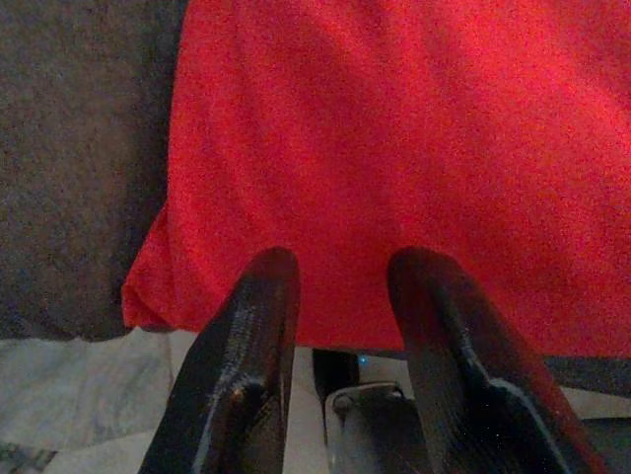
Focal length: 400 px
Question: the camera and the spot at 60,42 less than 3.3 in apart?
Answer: No

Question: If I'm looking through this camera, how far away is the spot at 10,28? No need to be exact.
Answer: Close to 13 cm.

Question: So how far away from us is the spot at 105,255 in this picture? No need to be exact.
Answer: The depth is 15 cm.

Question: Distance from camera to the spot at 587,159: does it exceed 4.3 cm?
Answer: Yes

